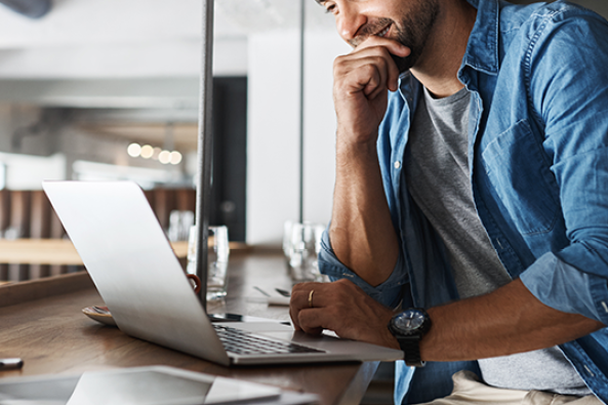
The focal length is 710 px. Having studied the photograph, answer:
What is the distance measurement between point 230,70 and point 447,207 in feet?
17.5

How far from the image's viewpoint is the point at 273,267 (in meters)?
2.64

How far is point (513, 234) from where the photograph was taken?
3.99ft

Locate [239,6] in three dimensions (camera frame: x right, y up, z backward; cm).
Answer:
(-29, 88, -318)

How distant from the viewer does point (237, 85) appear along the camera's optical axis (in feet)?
21.5

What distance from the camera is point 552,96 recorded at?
106cm

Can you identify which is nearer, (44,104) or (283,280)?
(283,280)

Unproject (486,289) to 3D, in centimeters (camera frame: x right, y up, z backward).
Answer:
(34, -16, -134)

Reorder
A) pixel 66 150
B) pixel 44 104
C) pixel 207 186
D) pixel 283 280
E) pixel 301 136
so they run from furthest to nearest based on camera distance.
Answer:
1. pixel 66 150
2. pixel 44 104
3. pixel 301 136
4. pixel 283 280
5. pixel 207 186

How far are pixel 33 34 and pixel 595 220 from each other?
5904 mm

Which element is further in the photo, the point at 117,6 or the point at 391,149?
the point at 117,6

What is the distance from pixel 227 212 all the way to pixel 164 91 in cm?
213

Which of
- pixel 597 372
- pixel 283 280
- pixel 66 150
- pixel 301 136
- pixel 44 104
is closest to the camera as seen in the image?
pixel 597 372

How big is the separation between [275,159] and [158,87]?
4457mm

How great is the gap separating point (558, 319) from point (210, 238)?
1115 mm

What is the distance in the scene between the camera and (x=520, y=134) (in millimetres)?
1149

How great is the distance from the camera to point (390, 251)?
4.43ft

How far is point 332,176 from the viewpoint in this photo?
3539 mm

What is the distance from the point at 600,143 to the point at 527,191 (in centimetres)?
21

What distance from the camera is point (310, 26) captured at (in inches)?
136

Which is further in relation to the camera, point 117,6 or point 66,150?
point 66,150

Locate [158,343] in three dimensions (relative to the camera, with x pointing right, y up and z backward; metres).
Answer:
(-0.20, -0.19, -1.00)

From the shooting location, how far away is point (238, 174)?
20.6 feet
